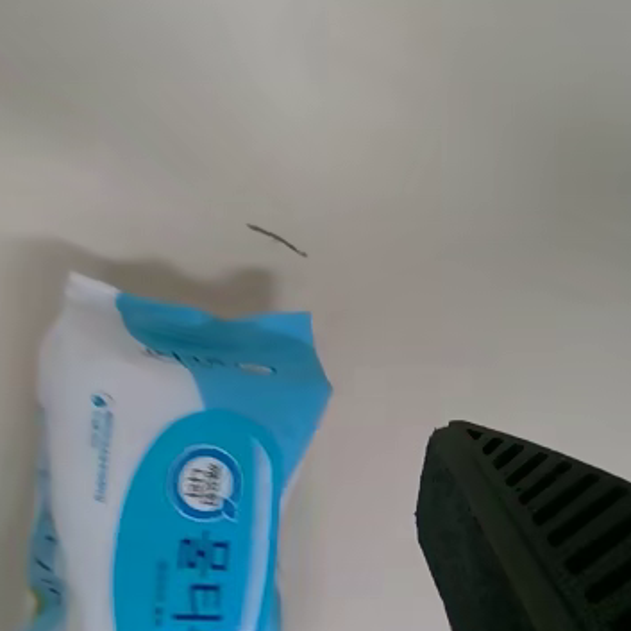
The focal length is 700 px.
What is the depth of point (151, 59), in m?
0.222
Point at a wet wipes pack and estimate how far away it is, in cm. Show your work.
Location: (183, 413)
Opposite edges: (33, 530), (276, 558)
Span in the image = √((276 - 33)² + (558 - 530)²) = 245 px
Real span ≈ 6.7 cm
Depth = focal length · real span / span in the image = 700 · 6.7 / 245 = 19.1 cm
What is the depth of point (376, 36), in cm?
24.6
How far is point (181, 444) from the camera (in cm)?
18.6
